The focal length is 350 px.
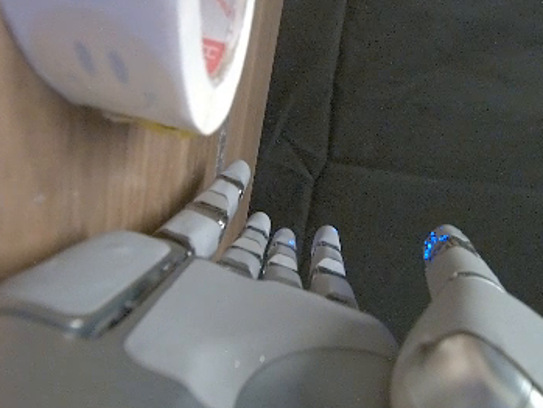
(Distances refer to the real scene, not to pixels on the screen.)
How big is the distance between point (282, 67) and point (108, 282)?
0.461 m

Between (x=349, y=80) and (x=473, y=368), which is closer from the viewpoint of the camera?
(x=473, y=368)

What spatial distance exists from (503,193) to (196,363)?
55.0cm

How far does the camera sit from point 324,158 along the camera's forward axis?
51.3 centimetres

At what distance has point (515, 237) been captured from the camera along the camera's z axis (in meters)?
0.491

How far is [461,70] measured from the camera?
439 mm

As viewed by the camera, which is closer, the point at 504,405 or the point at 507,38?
the point at 504,405

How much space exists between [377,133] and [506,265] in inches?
11.25

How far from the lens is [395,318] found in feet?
1.876

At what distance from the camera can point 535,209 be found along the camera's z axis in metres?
0.474

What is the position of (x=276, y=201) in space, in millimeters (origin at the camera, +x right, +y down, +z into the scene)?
(10, -4, 548)

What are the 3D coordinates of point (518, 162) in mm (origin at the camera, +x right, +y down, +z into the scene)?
(357, -55, 459)

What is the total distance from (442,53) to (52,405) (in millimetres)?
512

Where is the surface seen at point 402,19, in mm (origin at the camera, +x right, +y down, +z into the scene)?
(174, -225, 438)

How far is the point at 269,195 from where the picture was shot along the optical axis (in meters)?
0.547

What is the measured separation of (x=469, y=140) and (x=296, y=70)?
26.2 centimetres

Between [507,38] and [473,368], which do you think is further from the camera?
[507,38]

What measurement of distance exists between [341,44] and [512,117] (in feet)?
0.836

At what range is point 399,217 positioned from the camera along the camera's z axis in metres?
0.517

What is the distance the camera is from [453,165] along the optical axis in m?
0.478

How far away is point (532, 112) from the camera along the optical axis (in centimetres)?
43.6
